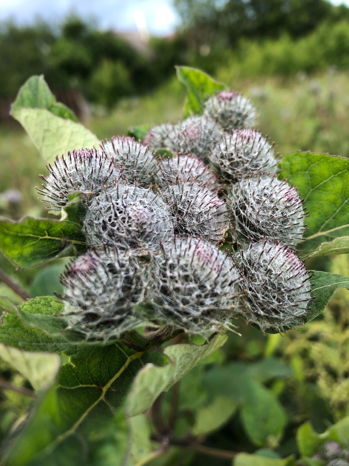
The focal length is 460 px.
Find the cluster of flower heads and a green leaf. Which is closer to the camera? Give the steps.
Cluster of flower heads: pixel (184, 229), depth: about 13.6 cm
Green leaf: pixel (167, 373), depth: about 10.8 cm
Comparison: 10.8 < 13.6
Closer to the camera: green leaf
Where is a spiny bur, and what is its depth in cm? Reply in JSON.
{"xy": [194, 286], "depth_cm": 11.6}
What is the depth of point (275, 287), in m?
0.125
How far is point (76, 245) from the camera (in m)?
0.131
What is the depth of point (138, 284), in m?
0.116
